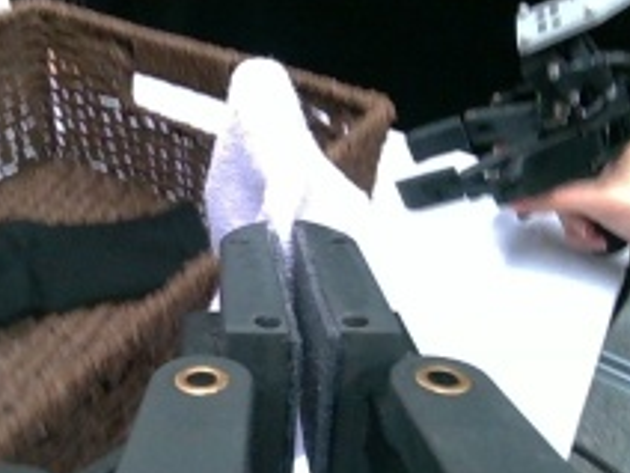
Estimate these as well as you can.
1. What's the depth of the point at <120, 307> in this frame? Answer in a sentence.
The picture puts the point at <120, 307> at a depth of 13.9 inches.
2. From the point at <75, 313>, how far is the point at <468, 105>? Answer in a sentence.
The Euclidean distance from the point at <75, 313> to the point at <468, 105> measures 41.4 inches.
3. For this image, determine the depth of the point at <465, 290>. Answer in a sentence.
The picture puts the point at <465, 290> at a depth of 16.6 inches.
